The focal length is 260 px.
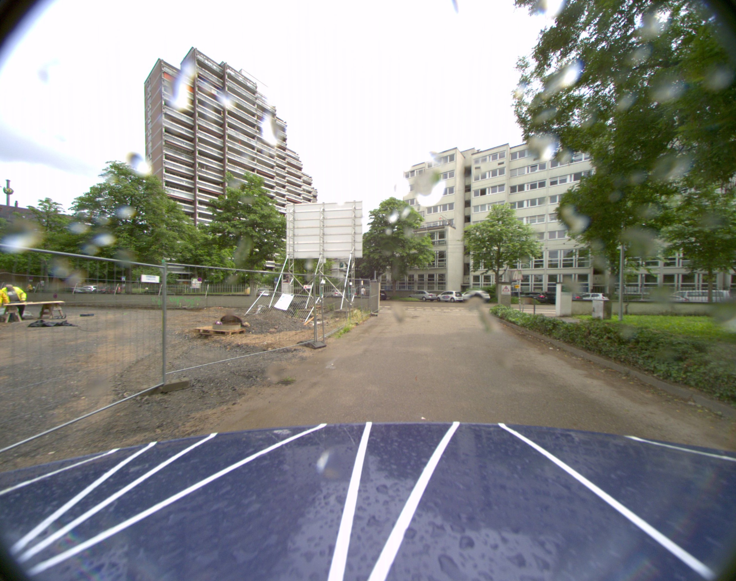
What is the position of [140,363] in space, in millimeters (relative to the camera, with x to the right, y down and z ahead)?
(-5216, 1599, 5895)

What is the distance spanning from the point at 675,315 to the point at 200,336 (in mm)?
21282

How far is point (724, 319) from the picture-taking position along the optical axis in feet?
40.8

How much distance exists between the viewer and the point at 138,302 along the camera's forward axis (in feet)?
63.5

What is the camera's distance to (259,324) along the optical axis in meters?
9.25

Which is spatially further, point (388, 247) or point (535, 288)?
point (535, 288)

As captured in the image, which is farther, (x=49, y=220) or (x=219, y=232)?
(x=49, y=220)

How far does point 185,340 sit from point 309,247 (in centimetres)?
951

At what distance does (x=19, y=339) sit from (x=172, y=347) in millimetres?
5623

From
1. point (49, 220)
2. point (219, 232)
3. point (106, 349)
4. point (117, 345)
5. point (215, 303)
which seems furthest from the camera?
point (49, 220)

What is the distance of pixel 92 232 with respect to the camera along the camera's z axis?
21031 millimetres

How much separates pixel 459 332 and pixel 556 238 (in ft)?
133

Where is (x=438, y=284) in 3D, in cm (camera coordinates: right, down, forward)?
(1130, -141, 4243)

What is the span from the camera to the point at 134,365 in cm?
577

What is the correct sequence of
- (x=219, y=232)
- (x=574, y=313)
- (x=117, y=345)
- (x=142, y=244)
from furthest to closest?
1. (x=142, y=244)
2. (x=219, y=232)
3. (x=574, y=313)
4. (x=117, y=345)

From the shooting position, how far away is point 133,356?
21.5 feet

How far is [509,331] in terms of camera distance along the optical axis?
9803 millimetres

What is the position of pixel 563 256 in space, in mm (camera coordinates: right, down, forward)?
(29541, -5570, 39362)

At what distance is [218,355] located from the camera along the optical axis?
658cm

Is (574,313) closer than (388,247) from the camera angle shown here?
Yes

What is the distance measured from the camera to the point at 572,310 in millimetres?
13864

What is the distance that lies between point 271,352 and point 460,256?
43.5 metres

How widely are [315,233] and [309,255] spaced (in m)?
1.37
